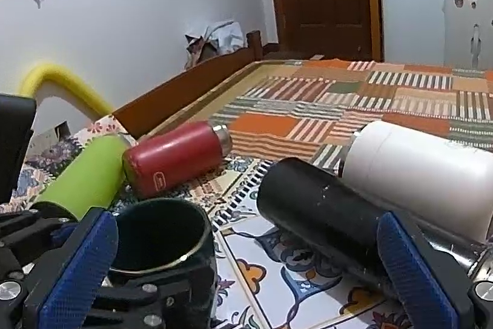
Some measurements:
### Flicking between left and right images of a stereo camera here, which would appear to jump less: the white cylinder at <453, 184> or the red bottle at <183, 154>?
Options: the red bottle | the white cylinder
the red bottle

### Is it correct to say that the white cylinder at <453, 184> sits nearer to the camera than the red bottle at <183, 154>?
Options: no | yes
yes

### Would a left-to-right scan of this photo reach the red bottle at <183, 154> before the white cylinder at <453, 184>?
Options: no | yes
yes

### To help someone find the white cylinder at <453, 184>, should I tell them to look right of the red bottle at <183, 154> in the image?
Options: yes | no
yes

